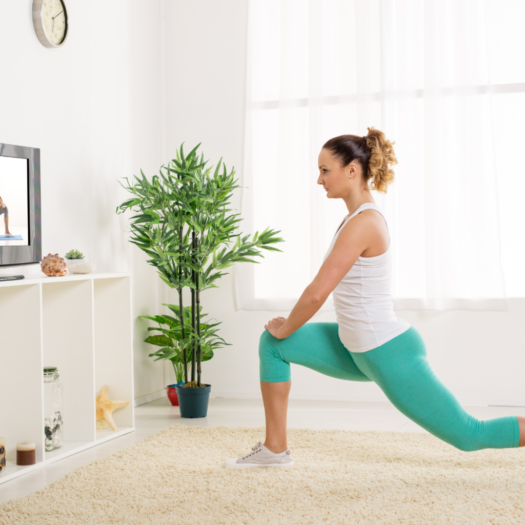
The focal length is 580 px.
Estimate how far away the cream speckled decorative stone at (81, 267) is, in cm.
254.5
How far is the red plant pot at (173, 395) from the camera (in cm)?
347.1
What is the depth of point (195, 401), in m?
3.109
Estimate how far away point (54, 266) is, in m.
2.387
